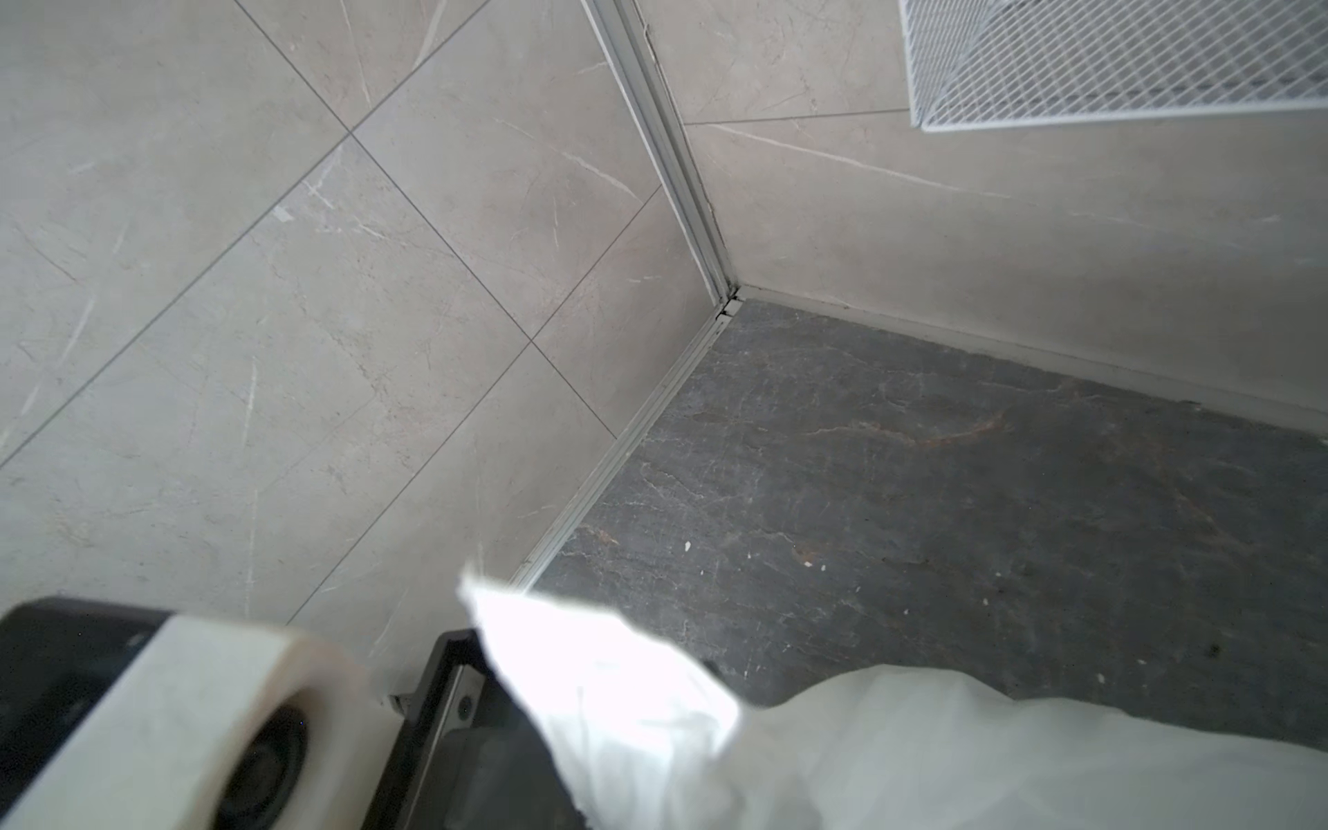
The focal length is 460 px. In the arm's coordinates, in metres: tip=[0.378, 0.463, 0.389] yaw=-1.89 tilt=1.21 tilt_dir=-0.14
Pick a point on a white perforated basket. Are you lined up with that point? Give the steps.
White perforated basket: at (1007, 61)
Going straight down, the gripper lands at: (850, 799)
Error right in the picture ≈ 0.194 m
Error up in the picture ≈ 0.286 m
Picture right, in the arm's axes = (cos(yaw), sin(yaw)) = (cos(-1.89), sin(-1.89)) = (-0.314, -0.949)
Picture up, in the arm's axes = (-sin(yaw), cos(yaw)) = (0.949, -0.314)
Move = error right × picture right + error up × picture up = 0.194 × (-0.314, -0.949) + 0.286 × (0.949, -0.314) = (0.210, -0.274) m
Goal = tip + move = (0.378, 0.463) + (0.210, -0.274) = (0.588, 0.189) m
Length of the move = √(0.210² + (-0.274)²) = 0.345 m
Lined up (within 0.02 m)? 0.345 ≥ 0.02, so no
